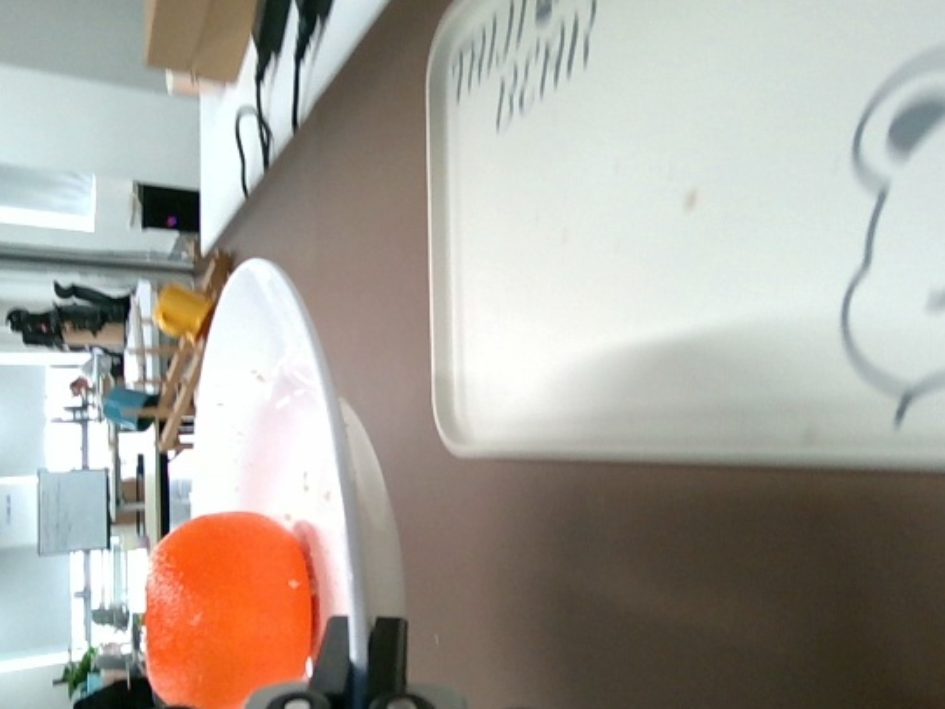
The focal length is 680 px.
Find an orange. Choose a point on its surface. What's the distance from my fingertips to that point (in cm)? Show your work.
Where the fingertips would meet: at (370, 659), depth ≈ 16.4 cm
Orange: at (229, 594), depth ≈ 21.9 cm
Forward = object depth - fingertip depth = 21.9 - 16.4 = 5.5 cm
Right of the fingertips ≈ -4.9 cm
Down from the fingertips ≈ -0.1 cm
Straight-line distance = √(forward² + right² + down²) = √(5.5² + (-4.9)² + (-0.1)²) = 7.4 cm
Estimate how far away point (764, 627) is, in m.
0.23
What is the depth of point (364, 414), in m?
0.55
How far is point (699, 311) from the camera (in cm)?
25.1
